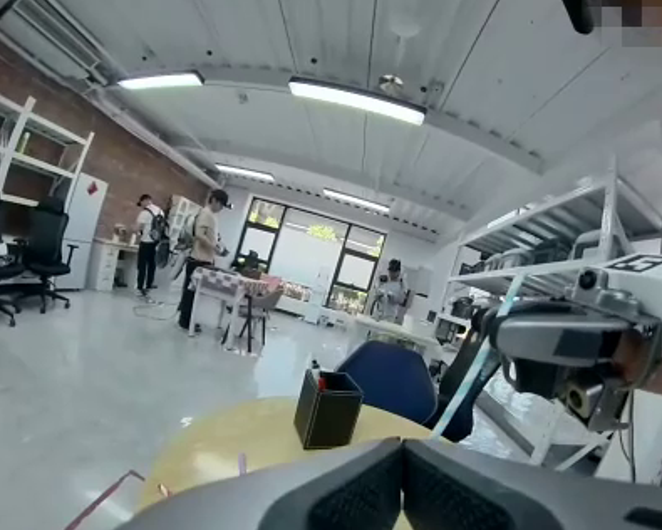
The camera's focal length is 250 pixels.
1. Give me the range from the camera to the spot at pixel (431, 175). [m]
3.63 meters
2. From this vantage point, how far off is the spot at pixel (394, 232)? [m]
4.90 meters
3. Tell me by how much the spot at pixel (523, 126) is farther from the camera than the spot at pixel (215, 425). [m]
1.52 meters
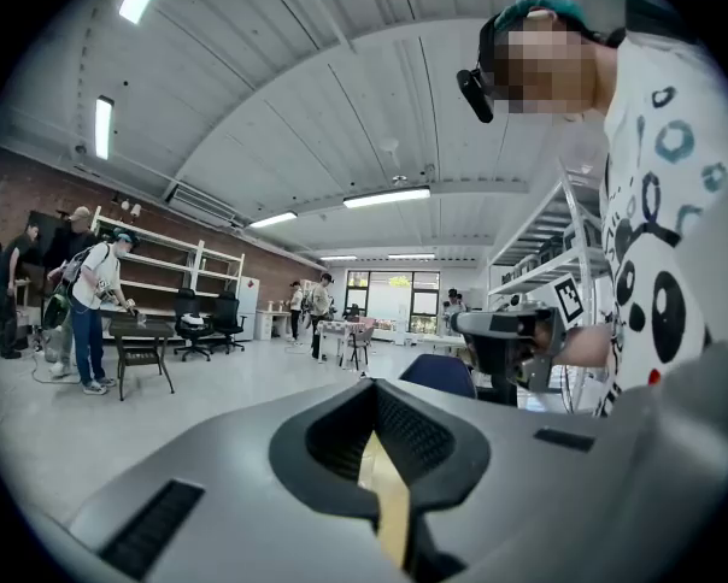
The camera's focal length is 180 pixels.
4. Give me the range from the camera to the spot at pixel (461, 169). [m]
1.98 meters
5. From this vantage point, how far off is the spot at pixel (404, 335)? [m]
4.87 meters
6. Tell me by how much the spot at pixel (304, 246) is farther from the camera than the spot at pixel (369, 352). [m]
1.07 meters
